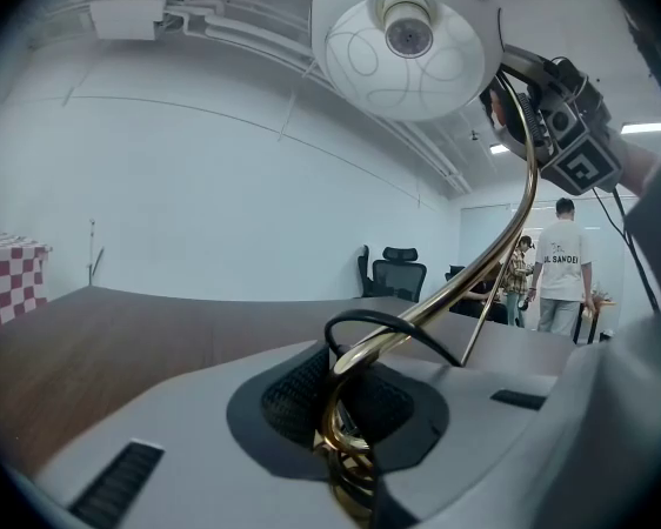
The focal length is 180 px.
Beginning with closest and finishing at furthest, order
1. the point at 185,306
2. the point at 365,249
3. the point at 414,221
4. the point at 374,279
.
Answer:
the point at 185,306
the point at 374,279
the point at 365,249
the point at 414,221

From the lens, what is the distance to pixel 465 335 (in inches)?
15.57

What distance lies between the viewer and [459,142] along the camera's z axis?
7.789 ft

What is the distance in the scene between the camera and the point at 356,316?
90 millimetres

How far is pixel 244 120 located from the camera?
124.2 centimetres

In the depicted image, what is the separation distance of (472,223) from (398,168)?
1983 millimetres

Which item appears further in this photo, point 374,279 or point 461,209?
point 461,209

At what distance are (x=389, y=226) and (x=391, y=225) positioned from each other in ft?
0.09

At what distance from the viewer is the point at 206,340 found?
254 mm

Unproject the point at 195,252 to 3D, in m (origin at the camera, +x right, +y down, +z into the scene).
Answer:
(-1.078, -0.084, 1.226)

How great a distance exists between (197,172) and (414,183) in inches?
114.55

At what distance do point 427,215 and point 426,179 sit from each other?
0.69 metres

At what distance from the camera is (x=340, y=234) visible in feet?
6.22

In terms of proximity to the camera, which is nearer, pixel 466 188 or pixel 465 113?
pixel 465 113

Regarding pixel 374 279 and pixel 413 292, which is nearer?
pixel 413 292

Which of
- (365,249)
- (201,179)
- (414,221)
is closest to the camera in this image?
(201,179)

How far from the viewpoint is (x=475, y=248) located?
9.286ft

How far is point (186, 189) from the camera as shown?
111.6 centimetres

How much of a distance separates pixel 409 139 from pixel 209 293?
2.80 m

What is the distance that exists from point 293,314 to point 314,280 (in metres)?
1.33

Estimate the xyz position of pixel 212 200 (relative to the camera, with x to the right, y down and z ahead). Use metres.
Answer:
(-0.968, -0.509, 1.238)

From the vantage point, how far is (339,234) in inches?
74.30

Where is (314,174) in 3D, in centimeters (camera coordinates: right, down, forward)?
(-16.6, -91.8, 166.9)
